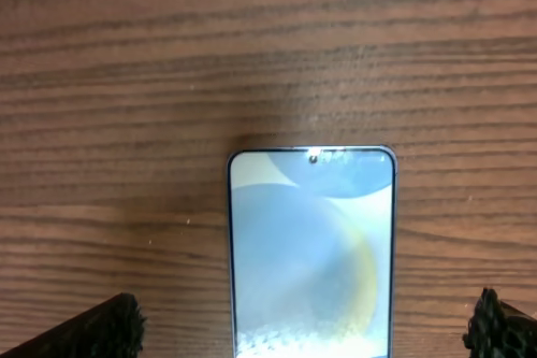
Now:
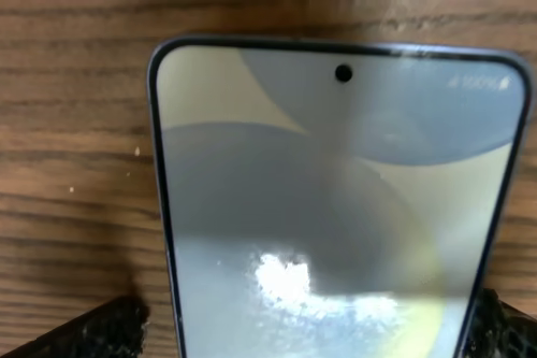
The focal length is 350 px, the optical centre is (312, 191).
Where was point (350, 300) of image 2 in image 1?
[299, 302]
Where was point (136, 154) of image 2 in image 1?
[187, 222]
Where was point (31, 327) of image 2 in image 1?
hidden
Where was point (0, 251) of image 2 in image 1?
[101, 279]
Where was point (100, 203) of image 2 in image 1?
[164, 249]
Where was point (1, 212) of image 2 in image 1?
[108, 256]
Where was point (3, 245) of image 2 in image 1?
[104, 276]
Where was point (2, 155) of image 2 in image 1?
[117, 224]
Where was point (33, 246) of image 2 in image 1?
[121, 276]
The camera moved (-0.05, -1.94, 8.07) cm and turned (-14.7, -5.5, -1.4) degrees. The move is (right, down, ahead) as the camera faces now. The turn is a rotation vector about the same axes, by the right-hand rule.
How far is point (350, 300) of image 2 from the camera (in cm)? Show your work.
Same point in image 1: (299, 302)
Lens distortion: small
Without the rotation = (299, 302) rotated by (14.7, 5.5, 1.4) degrees = (331, 209)
Shift in y = 209 - 300 = -91 px
Pixels from centre = 209 - 191 = 18 px
Depth = (focal length * move down - pixels from centre * move ahead) / shift = (350 * (-1.94) - 18 * 8.07) / (-91) = (-679 - 145.26) / (-91) = -824.26 / (-91) = 9.1 cm
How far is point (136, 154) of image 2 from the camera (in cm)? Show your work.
Same point in image 1: (187, 222)
Lens distortion: small
Without the rotation = (187, 222) rotated by (14.7, 5.5, 1.4) degrees = (223, 129)
Shift in x = 223 - 136 = 87 px
Pixels from centre = 223 - 312 = -89 px
Depth = (focal length * move right - pixels from centre * move ahead) / shift = (350 * (-0.05) - (-89) * 8.07) / 87 = (-17.5 - (-718.23)) / 87 = 700.73 / 87 = 8.1 cm
